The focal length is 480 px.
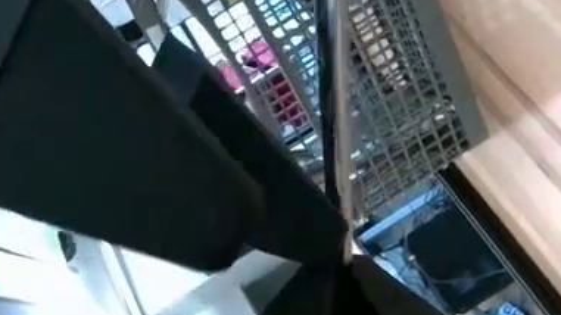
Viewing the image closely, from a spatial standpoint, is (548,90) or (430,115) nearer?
(548,90)

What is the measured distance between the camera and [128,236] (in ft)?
0.234

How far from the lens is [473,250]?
92.92 inches

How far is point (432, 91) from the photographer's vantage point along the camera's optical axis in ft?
1.277

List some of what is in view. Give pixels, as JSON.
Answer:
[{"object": "thin metal handle", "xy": [327, 65]}]

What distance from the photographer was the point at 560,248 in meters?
0.400

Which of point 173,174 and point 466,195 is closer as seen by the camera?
point 173,174

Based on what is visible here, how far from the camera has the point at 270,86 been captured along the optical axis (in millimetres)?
362

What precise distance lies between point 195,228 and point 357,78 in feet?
1.033

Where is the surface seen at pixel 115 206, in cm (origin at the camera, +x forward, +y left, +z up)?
(7.1, 2.4, -0.7)

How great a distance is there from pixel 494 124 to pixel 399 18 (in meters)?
0.121

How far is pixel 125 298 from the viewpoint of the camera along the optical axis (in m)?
3.303

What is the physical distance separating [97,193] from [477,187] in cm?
48.9

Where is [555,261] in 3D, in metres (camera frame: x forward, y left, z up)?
(0.419, -0.251, -0.095)

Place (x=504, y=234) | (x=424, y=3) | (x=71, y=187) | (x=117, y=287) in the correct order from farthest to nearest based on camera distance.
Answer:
(x=117, y=287) > (x=504, y=234) > (x=424, y=3) > (x=71, y=187)

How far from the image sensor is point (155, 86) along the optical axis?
69mm

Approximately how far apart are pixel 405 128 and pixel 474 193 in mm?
171

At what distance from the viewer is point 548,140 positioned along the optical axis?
335 millimetres
